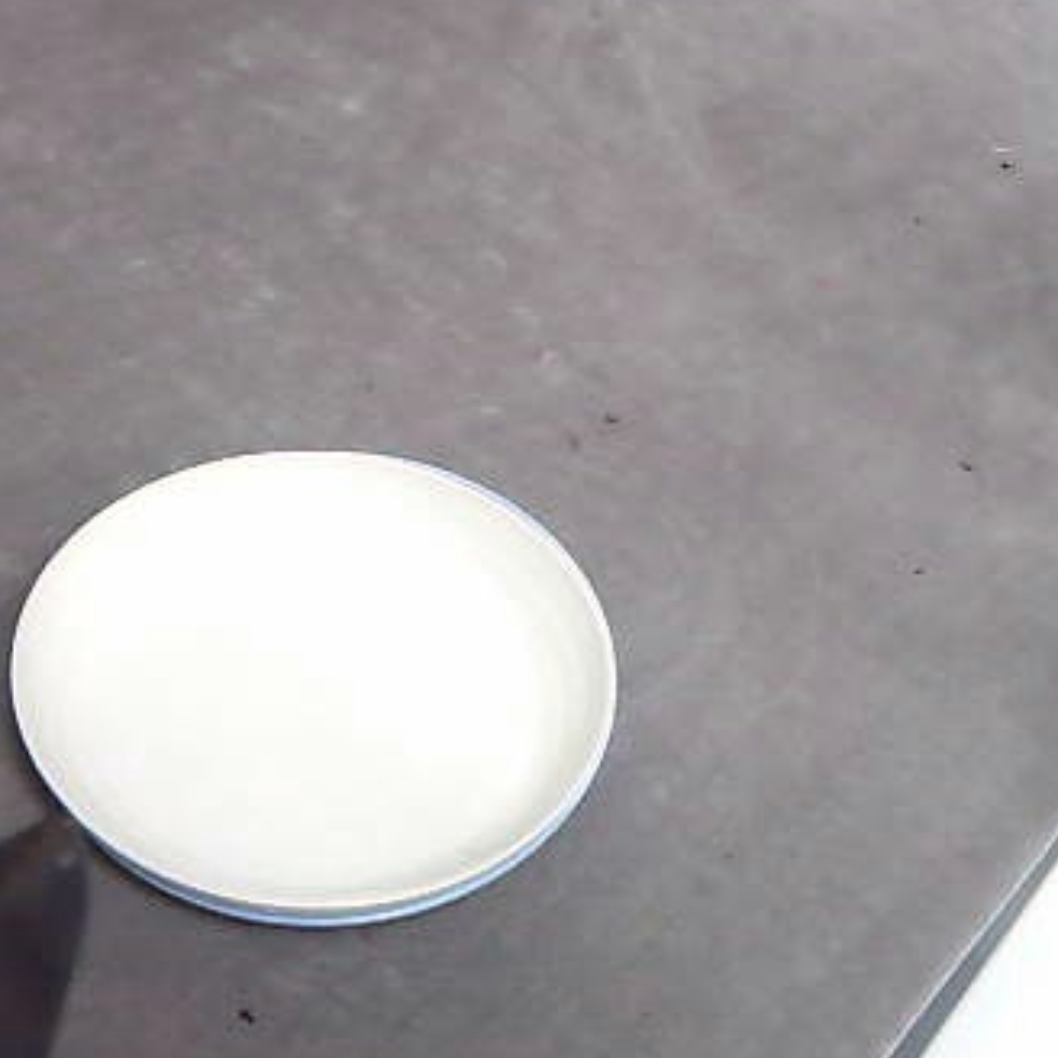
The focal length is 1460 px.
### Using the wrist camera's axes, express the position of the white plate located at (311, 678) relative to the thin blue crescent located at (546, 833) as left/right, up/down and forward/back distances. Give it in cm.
9 left, 5 up and 3 forward

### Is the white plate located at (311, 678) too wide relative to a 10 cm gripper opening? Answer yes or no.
Yes

